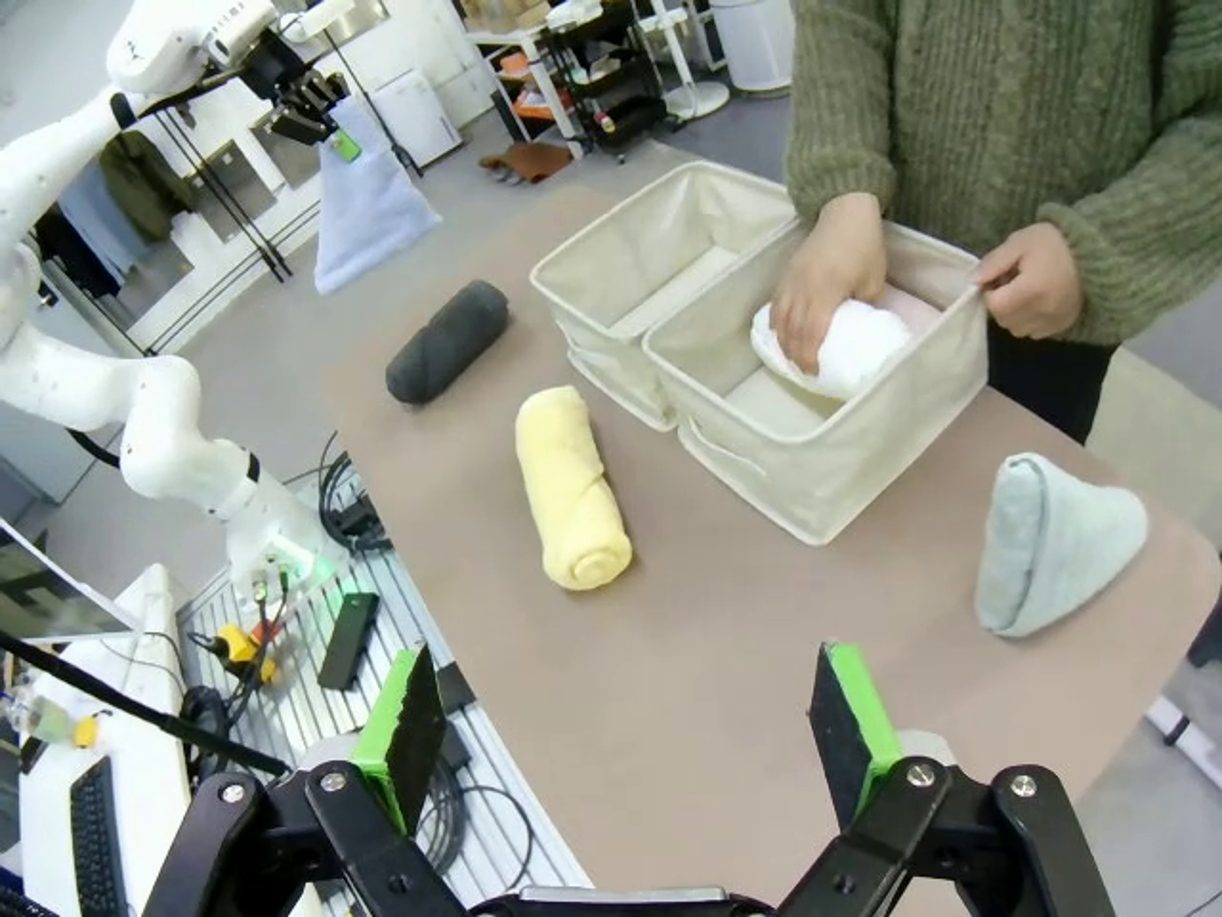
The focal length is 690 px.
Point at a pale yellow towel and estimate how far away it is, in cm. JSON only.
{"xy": [587, 549], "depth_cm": 62.6}
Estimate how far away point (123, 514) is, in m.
2.906
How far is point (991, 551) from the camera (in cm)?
44.9
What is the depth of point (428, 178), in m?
3.734
